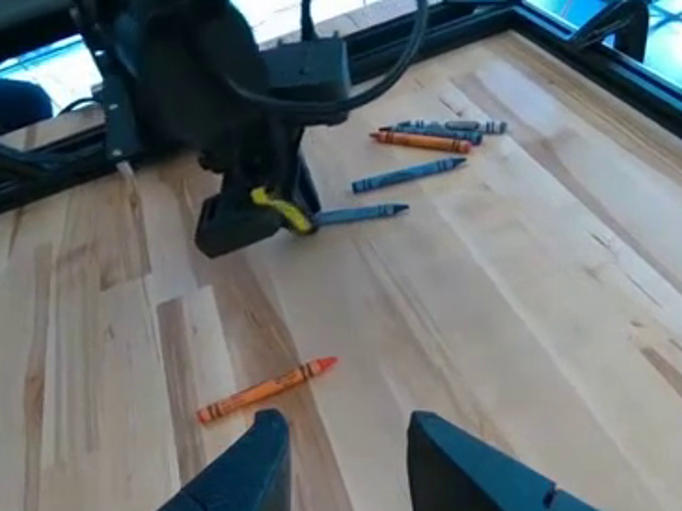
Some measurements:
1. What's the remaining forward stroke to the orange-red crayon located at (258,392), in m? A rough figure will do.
0.24m.
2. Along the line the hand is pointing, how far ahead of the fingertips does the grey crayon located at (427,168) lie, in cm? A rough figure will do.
40cm.
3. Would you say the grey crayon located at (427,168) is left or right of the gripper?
Right.
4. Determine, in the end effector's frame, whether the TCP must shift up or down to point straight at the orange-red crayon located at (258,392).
Down.
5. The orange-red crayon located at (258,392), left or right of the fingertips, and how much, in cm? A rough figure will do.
Left: 4cm.
